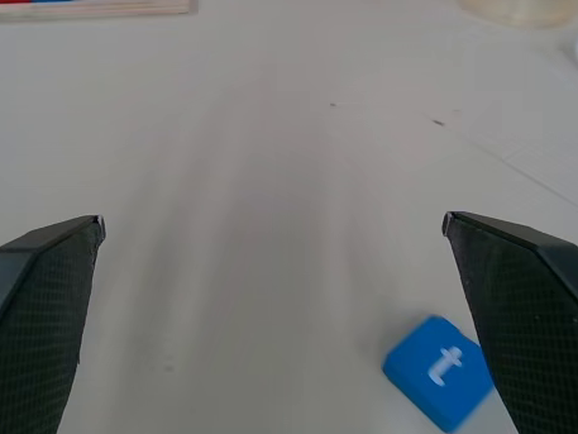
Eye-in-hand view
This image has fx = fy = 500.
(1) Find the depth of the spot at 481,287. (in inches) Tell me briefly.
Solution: The camera is 3.7 inches from the spot at 481,287.
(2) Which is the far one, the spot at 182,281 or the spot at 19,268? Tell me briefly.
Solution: The more distant is the spot at 182,281.
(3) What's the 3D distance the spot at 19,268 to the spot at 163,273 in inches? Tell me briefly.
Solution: Best guess: 5.5 inches.
